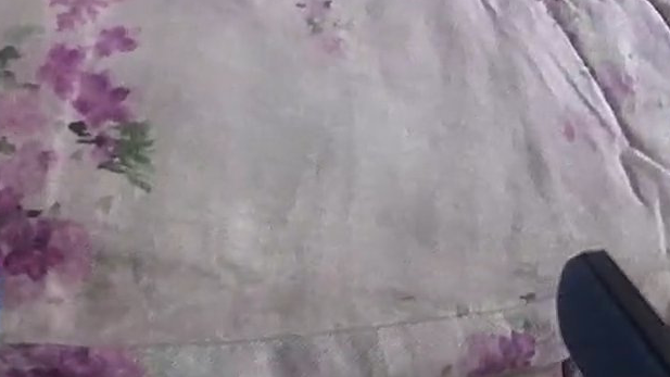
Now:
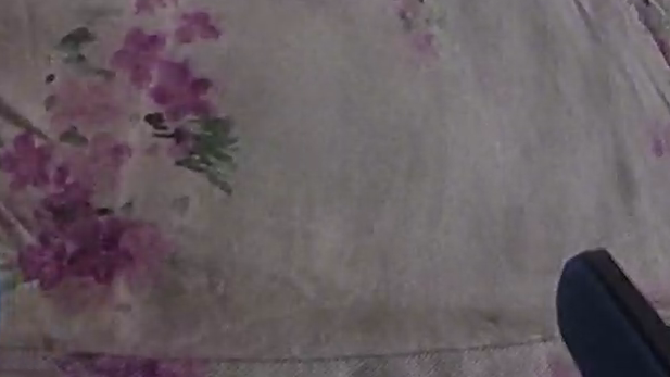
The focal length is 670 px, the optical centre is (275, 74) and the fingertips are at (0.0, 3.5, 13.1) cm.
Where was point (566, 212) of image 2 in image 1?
[477, 194]
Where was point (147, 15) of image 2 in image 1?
[68, 32]
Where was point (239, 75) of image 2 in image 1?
[155, 83]
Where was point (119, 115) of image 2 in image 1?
[45, 124]
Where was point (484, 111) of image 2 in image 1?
[392, 105]
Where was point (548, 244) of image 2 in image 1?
[459, 225]
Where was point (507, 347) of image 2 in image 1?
[423, 322]
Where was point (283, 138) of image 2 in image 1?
[199, 138]
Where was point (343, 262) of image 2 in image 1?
[259, 250]
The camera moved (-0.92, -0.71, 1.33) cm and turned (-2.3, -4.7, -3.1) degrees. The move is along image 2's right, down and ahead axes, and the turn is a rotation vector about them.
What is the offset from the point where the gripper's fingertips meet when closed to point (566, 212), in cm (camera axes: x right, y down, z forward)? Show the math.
In image 1: (477, 194)
Lens distortion: too large to triangulate
Depth by eye ≈ 18.4 cm
Right of the camera ≈ 8.7 cm
Down from the camera ≈ 4.1 cm
Offset = (right, down, depth) - fingertips = (8.7, 4.1, 18.4) - (0.0, 3.5, 13.1) = (8.7, 0.6, 5.3) cm
Between the fingers? no
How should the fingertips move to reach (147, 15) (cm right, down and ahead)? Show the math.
In image 1: (68, 32)
Lens distortion: too large to triangulate
Depth by eye ≈ 18.7 cm
Right of the camera = (x - centre x) × depth / focal length = (147 - 275) × 18.7 / 670 = -3.6 cm
Down from the camera = (y - centre y) × depth / focal length = (15 - 74) × 18.7 / 670 = -1.6 cm
Offset = (right, down, depth) - fingertips = (-3.6, -1.6, 18.7) - (0.0, 3.5, 13.1) = (-3.6, -5.1, 5.6) cm
Between the fingers? no
